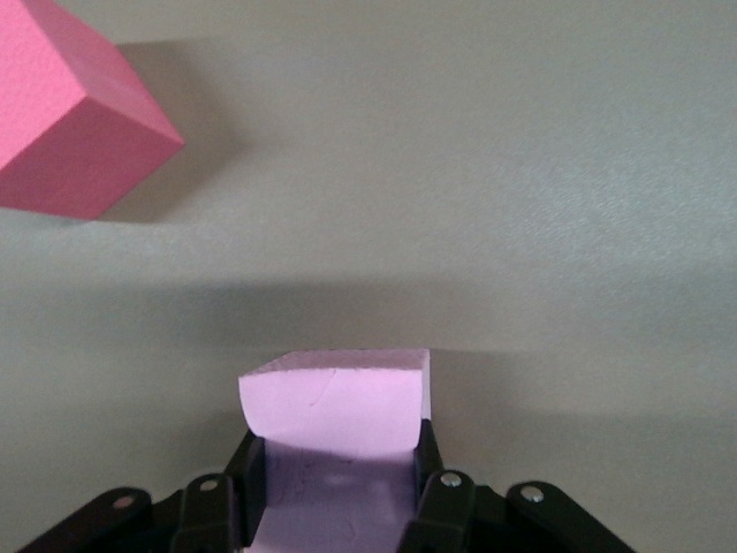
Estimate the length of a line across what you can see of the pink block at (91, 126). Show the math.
Real span ≈ 8.1 cm
Edges: (91, 29), (91, 218)
Span in the image = 218 - 29 = 189 px
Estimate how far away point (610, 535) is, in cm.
9.3
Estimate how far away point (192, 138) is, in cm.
20.5
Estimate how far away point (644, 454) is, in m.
0.180
